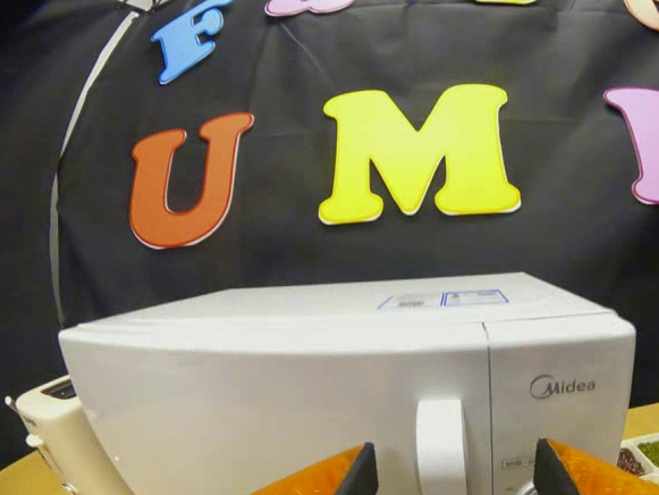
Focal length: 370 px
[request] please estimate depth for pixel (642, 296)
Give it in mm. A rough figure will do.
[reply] 430
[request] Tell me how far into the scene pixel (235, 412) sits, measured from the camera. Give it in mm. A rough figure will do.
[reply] 183
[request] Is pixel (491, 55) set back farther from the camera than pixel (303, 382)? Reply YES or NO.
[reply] YES
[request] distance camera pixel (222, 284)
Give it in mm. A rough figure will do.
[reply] 652
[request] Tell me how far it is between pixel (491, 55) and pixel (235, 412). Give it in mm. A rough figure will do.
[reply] 757
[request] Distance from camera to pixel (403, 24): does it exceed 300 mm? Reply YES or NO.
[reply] YES
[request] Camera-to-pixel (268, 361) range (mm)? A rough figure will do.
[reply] 175
